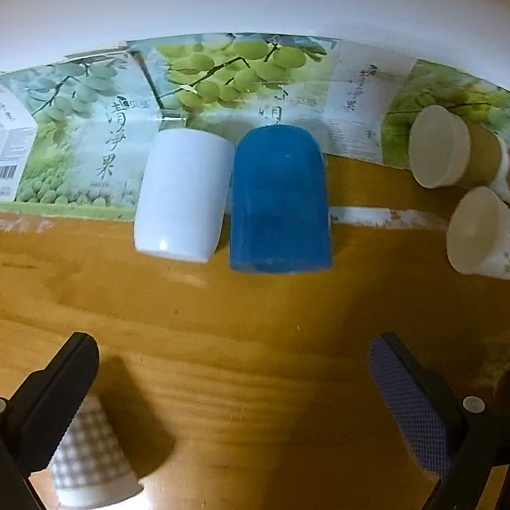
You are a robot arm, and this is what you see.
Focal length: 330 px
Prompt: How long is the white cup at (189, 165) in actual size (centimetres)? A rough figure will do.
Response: 9

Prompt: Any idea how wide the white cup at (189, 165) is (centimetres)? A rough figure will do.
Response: 6

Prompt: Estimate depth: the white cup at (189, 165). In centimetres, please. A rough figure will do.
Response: 22

